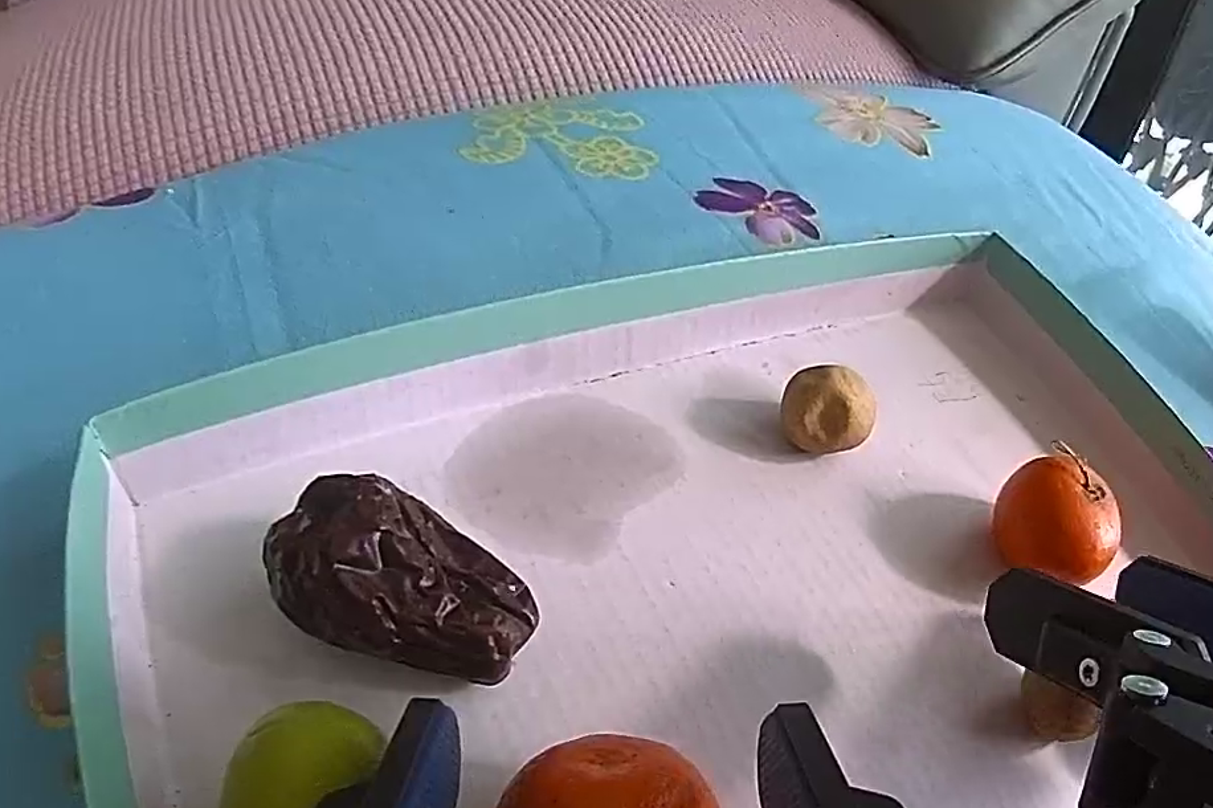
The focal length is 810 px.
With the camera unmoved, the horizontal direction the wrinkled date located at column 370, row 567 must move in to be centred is right.
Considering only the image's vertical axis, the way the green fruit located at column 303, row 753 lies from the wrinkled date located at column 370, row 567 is down.
